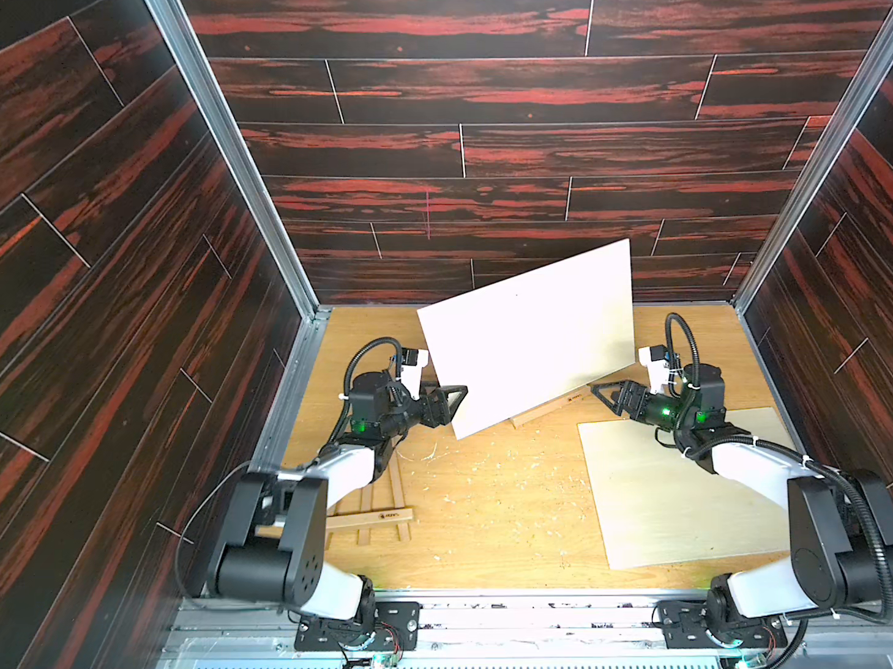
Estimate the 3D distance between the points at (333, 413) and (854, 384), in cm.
94.2
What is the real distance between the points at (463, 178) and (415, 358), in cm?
40.8
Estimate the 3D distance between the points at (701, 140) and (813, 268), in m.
0.367
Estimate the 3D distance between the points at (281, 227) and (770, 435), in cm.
121.6
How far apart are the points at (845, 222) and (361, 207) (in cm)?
99.7
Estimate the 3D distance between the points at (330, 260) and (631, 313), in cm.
75.4
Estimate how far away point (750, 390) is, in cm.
106.1
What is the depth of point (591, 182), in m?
0.951
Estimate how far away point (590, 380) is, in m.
1.010
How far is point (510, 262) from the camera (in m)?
1.117
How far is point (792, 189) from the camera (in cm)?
98.8
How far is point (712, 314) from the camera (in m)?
1.206
